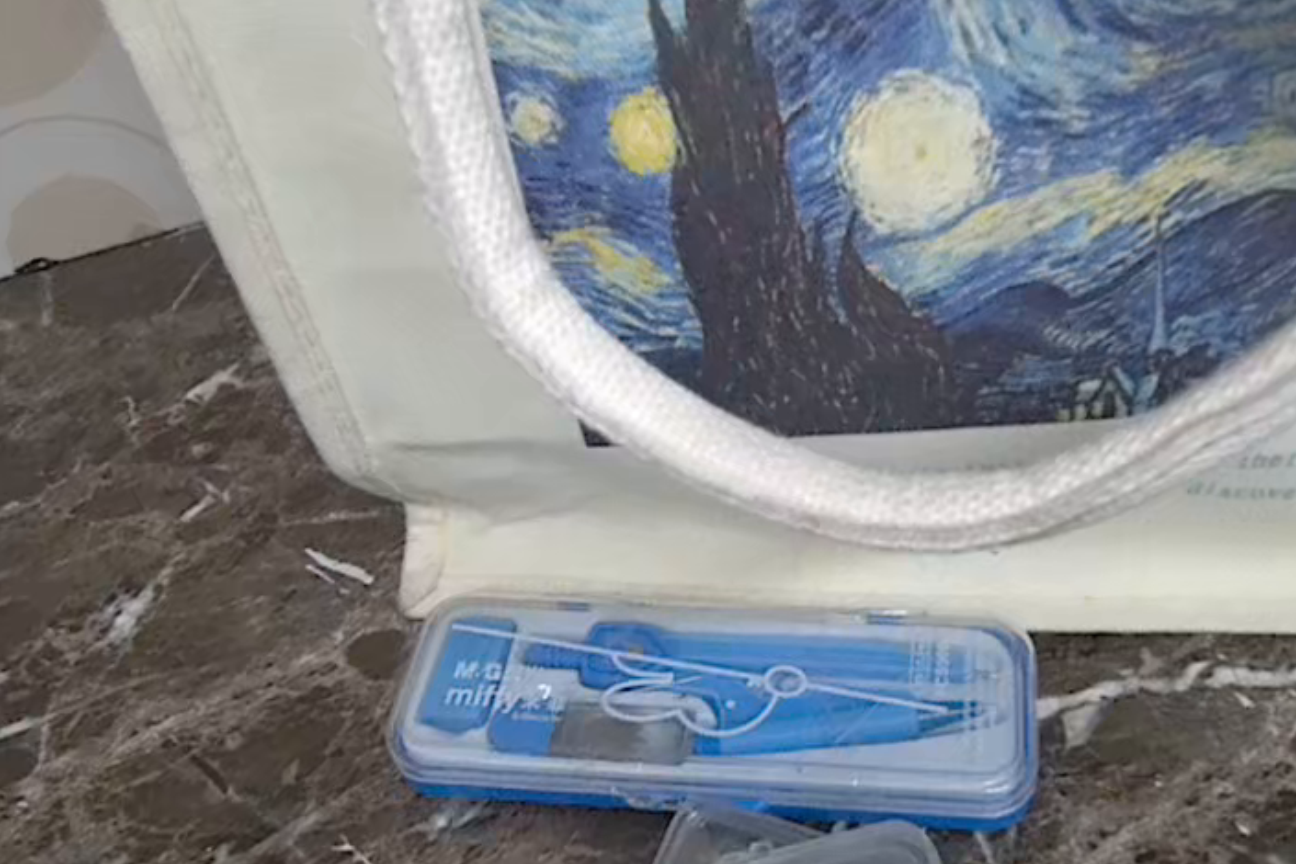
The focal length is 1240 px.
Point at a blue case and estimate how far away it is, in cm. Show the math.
Position in the image: (861, 717)
Endpoints: (404, 687), (1033, 727)
Span in the image = sqrt((1033 - 404)^2 + (727 - 687)^2) = 630 px
True span ≈ 15.5 cm
Distance = focal length * true span / span in the image = 1240 * 15.5 / 630 = 30.5 cm
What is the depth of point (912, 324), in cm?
26.3
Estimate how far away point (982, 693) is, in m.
0.297
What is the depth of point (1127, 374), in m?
0.273
